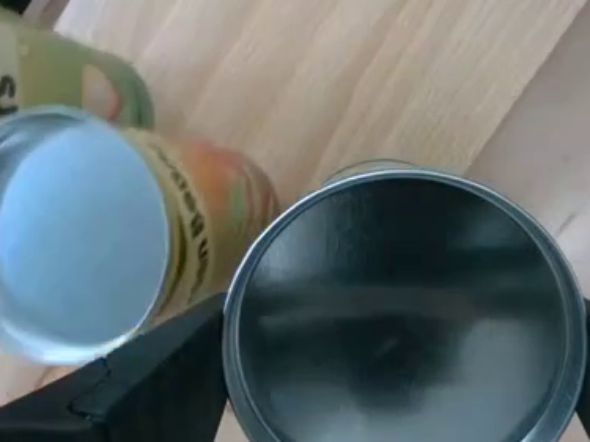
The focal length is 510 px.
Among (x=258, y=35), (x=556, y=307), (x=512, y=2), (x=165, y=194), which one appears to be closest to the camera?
(x=556, y=307)

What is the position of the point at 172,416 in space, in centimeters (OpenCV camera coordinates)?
(-1.8, 2.9, 7.7)

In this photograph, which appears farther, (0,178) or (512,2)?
(512,2)

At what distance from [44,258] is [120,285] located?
0.024 m

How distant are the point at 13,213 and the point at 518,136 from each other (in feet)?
0.695

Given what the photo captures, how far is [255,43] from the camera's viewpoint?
229mm

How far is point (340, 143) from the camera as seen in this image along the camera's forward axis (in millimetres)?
221

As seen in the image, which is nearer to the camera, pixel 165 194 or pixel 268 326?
pixel 268 326

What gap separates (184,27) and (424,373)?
199mm

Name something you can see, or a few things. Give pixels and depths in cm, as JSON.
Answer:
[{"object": "held can", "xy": [405, 351], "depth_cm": 9.3}]

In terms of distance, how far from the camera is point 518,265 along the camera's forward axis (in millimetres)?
88

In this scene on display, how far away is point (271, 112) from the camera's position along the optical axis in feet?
0.748

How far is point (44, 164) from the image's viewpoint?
5.69 inches

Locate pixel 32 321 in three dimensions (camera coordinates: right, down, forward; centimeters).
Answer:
(-7.2, 2.8, 14.7)

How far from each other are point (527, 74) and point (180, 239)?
154 mm

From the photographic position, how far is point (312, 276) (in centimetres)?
9.5

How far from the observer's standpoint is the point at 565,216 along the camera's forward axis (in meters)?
0.236

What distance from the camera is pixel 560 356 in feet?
0.289
